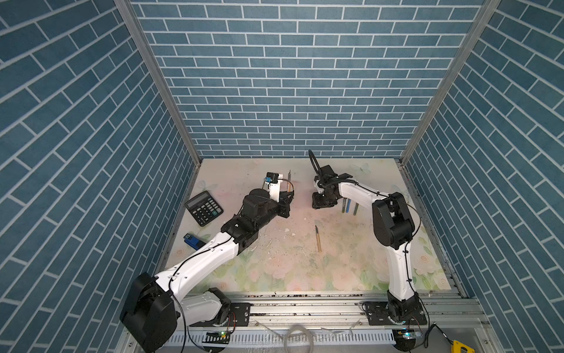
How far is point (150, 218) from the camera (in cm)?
85.4
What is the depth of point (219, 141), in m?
1.172
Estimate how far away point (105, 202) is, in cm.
65.1
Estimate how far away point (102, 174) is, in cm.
63.8
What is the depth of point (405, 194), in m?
1.101
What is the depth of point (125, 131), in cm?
73.7
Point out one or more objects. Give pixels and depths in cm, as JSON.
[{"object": "tan pen", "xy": [317, 233], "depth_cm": 95.0}, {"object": "clear looped cable", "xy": [303, 328], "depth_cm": 74.0}, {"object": "blue stapler", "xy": [189, 239], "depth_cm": 90.0}, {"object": "aluminium base rail", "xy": [299, 319], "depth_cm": 74.6}, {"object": "black desk calculator", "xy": [203, 207], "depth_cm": 100.7}]
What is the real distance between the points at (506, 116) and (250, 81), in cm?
90.7
